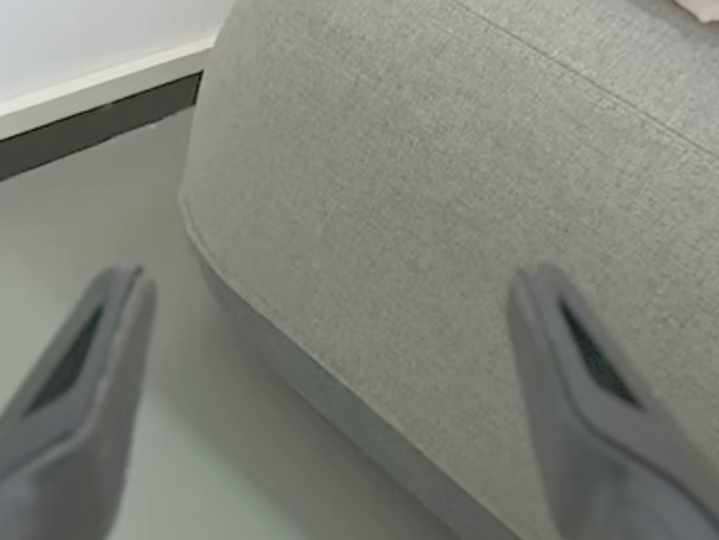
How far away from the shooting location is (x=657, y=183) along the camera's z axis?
0.364m

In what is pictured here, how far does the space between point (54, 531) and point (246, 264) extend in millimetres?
433

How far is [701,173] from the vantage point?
36.0 centimetres

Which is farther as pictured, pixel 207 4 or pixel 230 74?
pixel 207 4

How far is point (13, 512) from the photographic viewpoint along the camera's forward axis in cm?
7.2

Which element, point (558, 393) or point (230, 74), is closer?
point (558, 393)

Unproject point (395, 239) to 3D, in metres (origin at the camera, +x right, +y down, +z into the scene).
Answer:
(0.017, -0.015, 0.428)

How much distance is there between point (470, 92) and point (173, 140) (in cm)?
43.9

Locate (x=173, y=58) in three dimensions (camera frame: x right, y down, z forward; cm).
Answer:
(-16.5, -18.9, 75.9)

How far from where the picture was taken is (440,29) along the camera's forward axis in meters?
0.398

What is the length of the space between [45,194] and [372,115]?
37.5cm

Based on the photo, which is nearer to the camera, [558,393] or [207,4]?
[558,393]

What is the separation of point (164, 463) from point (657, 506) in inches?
20.03

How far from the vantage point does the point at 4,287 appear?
611 mm

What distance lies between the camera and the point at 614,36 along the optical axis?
385 mm

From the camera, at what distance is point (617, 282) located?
1.223 feet

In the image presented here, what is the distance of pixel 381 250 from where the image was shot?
43.7cm

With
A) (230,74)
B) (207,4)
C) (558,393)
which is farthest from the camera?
(207,4)

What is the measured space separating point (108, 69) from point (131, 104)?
0.153 ft

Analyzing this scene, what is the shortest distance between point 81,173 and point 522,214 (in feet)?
1.483

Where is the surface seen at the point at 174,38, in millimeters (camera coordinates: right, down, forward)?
(-162, -204, 751)

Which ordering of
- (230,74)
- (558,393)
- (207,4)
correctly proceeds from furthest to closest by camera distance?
(207,4), (230,74), (558,393)

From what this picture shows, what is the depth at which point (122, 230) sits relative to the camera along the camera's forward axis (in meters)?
0.683
